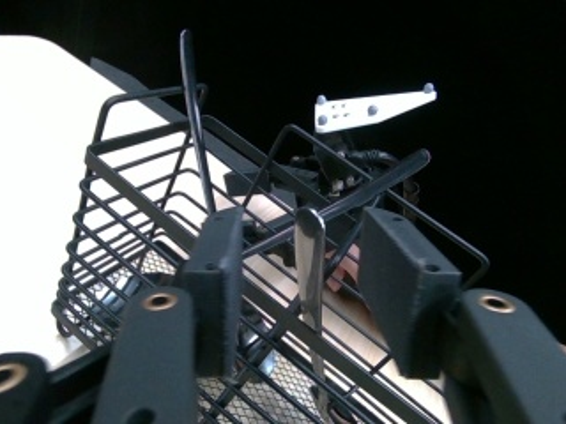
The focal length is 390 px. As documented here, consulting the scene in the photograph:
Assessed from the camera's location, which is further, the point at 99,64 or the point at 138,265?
the point at 99,64

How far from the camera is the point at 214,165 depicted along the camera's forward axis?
42.8 centimetres

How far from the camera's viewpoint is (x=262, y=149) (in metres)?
1.396

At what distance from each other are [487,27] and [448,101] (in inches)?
7.47

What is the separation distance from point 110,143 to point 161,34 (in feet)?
4.795

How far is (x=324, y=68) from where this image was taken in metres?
1.175

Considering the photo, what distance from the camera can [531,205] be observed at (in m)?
1.045

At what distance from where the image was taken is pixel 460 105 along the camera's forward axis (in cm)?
103.3

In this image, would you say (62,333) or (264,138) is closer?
(62,333)

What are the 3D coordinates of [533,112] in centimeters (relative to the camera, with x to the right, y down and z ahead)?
(61.6, -24.6, 96.3)

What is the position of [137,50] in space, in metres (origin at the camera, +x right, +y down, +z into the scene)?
(-0.578, -0.640, 1.492)

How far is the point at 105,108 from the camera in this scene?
13.8cm

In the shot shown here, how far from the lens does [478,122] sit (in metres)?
1.029

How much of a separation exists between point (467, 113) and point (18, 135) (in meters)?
1.031

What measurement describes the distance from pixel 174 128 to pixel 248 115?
123.3cm

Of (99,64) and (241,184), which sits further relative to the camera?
(99,64)

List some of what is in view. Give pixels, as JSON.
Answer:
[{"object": "silver handle", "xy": [310, 265]}]

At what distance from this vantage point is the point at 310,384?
0.248 metres
